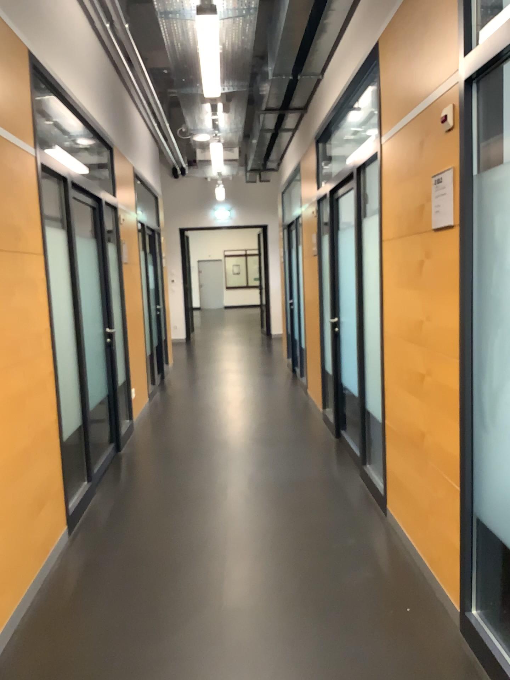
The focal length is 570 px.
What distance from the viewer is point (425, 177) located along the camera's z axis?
2348 millimetres

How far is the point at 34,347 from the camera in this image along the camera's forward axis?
2688mm

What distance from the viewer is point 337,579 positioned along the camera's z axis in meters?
2.64

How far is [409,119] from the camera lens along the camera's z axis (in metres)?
2.52

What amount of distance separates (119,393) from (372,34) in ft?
10.9

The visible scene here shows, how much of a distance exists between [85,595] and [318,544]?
1.17m

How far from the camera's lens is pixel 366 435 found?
165 inches

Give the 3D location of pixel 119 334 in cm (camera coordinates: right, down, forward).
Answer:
(-119, -3, 500)

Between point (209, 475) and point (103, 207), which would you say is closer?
point (209, 475)

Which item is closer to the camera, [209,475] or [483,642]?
[483,642]

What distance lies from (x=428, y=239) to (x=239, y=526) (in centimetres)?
189

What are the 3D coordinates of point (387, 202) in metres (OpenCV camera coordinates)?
(0.68, -0.70, 2.93)

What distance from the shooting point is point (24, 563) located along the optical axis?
2.49 metres

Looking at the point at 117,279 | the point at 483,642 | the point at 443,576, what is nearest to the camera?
the point at 483,642

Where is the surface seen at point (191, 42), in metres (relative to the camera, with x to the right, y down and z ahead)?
(-0.51, -2.34, 4.52)

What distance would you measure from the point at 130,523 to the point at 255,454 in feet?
4.50

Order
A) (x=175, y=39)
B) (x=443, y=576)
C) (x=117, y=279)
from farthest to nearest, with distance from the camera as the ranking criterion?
(x=117, y=279), (x=175, y=39), (x=443, y=576)

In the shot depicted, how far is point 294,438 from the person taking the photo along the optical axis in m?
4.86

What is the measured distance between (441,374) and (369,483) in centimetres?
159

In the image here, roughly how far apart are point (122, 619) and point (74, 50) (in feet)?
10.8

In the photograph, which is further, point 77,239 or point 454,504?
point 77,239

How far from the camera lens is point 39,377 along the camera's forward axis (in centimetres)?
274

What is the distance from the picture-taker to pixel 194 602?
2.50m
